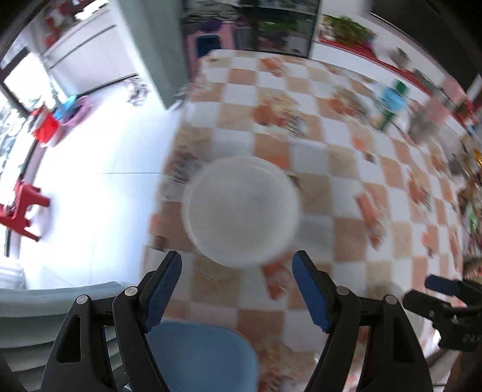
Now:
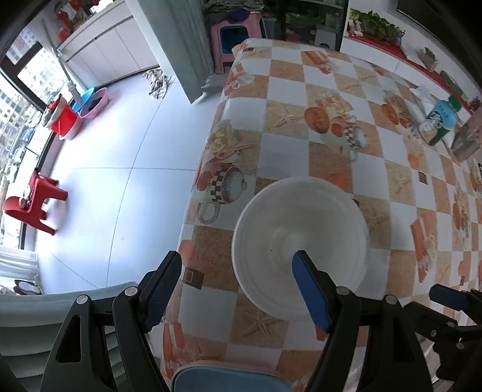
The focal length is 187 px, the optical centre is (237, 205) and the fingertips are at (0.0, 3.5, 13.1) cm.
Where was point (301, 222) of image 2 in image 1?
[242, 192]
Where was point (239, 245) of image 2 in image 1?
[192, 212]
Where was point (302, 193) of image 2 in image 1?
[240, 168]
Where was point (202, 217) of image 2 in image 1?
[166, 195]
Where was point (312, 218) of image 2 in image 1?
[252, 189]
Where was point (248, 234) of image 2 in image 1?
[199, 201]
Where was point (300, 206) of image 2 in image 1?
[240, 179]
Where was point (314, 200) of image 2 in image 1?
[251, 174]
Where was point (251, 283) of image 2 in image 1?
[206, 245]
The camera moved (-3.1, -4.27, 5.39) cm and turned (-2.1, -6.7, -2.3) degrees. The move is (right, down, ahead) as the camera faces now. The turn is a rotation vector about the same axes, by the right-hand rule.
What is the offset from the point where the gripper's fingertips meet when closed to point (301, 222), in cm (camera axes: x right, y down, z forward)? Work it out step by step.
Match in image 1: (242, 192)
Lens distortion: too large to triangulate
Depth: about 19.1 cm
Right of the camera: about 6.8 cm
Down from the camera: about 1.8 cm
Offset = (right, down, depth) - fingertips = (6.8, 1.8, 19.1) - (0.0, 3.5, 13.1) = (6.8, -1.7, 6.0) cm
Between the fingers? no
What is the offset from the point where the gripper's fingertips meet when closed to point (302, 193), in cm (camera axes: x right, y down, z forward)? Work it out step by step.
Match in image 1: (240, 168)
Lens distortion: too large to triangulate
Depth: about 17.6 cm
Right of the camera: about 6.4 cm
Down from the camera: about -1.2 cm
Offset = (right, down, depth) - fingertips = (6.4, -1.2, 17.6) - (0.0, 3.5, 13.1) = (6.4, -4.7, 4.5) cm
Between the fingers? no
